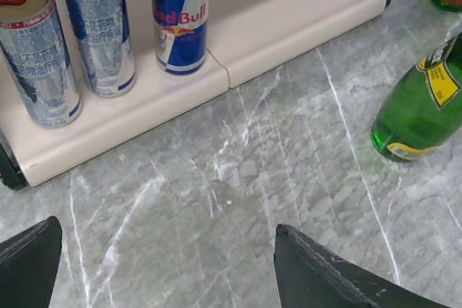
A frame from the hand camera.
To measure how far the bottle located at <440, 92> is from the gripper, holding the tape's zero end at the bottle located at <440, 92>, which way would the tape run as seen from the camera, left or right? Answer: Left
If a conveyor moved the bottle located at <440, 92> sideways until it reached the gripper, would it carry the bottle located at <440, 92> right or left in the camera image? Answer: Left
